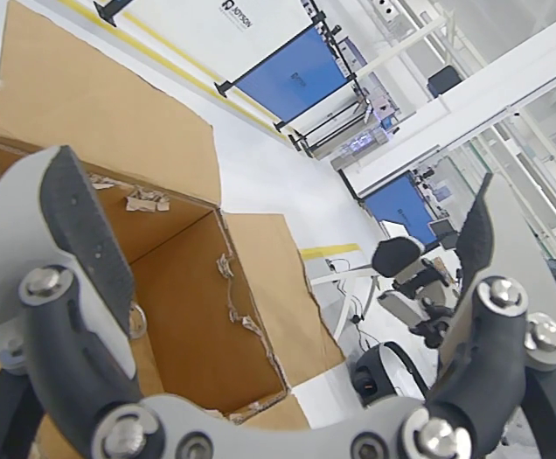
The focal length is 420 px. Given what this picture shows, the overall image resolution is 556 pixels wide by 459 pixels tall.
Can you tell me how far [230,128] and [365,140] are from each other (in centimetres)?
333.2

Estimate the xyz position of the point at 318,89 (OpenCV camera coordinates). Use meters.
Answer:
(0.466, -1.578, 4.563)

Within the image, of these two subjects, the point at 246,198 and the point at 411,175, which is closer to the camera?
the point at 246,198

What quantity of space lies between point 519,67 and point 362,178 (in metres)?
2.60

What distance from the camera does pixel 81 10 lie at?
217.0 centimetres

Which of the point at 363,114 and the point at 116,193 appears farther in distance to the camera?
the point at 363,114

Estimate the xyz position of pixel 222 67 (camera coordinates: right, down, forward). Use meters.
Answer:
(-0.482, -1.399, 3.468)

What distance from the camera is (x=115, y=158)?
1.260ft

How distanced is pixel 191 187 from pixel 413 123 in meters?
6.05

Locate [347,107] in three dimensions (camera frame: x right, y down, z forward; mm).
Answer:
(909, -1570, 5258)

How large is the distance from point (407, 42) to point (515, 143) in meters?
2.77

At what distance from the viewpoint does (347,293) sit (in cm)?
358.2

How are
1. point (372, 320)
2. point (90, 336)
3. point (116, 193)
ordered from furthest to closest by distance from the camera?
point (372, 320) → point (116, 193) → point (90, 336)

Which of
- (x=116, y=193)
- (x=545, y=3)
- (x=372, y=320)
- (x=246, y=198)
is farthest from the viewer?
(x=545, y=3)

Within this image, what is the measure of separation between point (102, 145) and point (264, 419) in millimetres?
285

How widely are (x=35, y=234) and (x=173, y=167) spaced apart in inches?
15.78

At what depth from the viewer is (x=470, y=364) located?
77 millimetres

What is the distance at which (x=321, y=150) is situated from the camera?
19.472 ft

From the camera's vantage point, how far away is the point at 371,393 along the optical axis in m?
2.81

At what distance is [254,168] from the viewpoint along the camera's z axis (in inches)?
140.59

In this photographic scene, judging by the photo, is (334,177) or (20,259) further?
(334,177)

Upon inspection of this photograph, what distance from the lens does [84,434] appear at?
71 millimetres

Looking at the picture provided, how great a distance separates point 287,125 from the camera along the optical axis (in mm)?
5001
